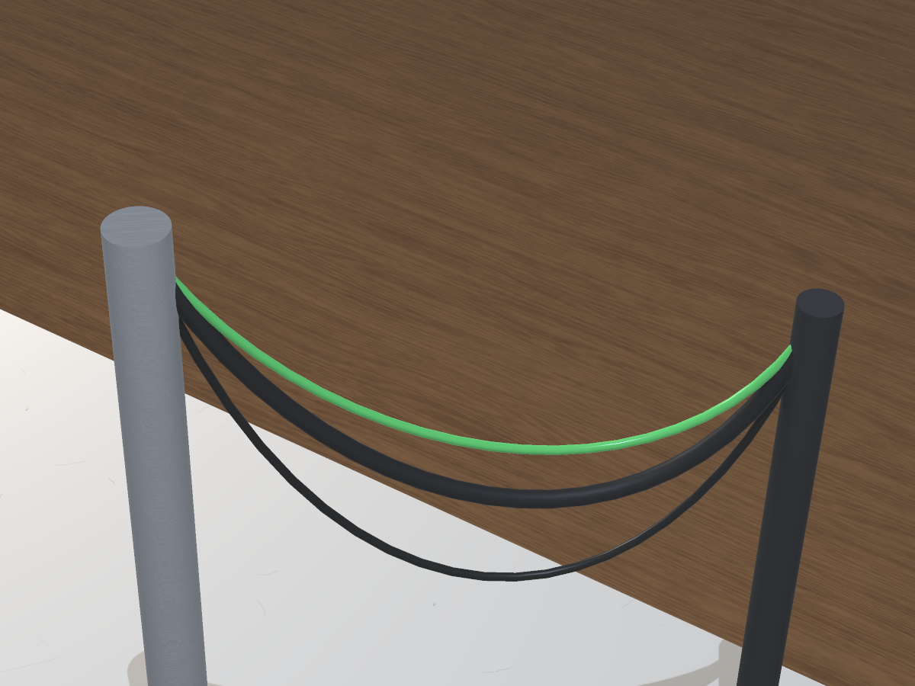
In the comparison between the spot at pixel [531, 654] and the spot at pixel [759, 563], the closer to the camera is the spot at pixel [759, 563].
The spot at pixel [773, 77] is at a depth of 3.03 m.
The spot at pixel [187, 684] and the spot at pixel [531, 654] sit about 0.22 m from each other.
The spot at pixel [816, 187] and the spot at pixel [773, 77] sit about 0.28 m from each other.
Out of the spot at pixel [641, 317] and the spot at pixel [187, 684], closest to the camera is the spot at pixel [187, 684].
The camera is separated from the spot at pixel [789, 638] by 2.18 m.
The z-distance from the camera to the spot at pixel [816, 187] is 2.82 m.
